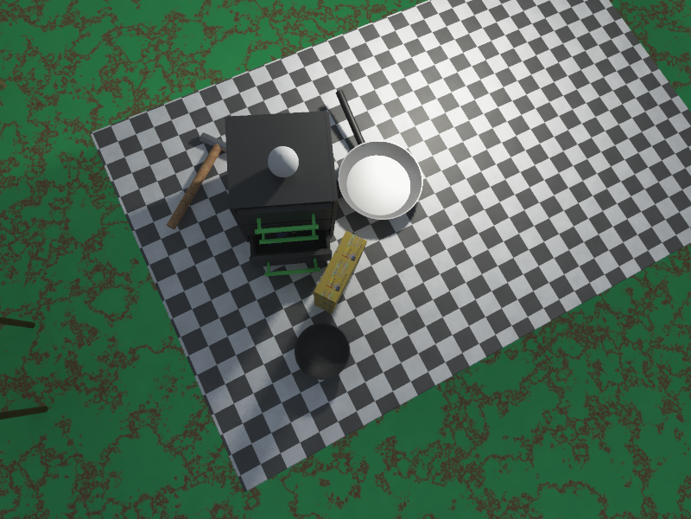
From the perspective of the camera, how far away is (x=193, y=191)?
123.9 cm

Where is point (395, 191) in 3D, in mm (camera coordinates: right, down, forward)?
(144, -196, 1300)

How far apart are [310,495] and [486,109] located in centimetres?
169.8

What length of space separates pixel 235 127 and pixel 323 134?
20.2 centimetres

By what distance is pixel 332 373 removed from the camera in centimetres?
114.8

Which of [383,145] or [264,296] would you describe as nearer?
[264,296]

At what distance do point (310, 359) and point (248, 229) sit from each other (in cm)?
37.2

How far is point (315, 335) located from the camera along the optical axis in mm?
1183

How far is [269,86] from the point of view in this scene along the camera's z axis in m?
1.356

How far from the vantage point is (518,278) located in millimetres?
1267

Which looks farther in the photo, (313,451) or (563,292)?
(563,292)

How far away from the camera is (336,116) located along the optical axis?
1.349m

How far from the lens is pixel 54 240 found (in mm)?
2137

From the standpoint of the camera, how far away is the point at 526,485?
2022mm

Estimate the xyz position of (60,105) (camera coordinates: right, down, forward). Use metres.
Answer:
(-1.460, -0.786, 2.301)

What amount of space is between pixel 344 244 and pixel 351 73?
0.646m

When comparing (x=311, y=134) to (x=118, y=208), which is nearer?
(x=311, y=134)
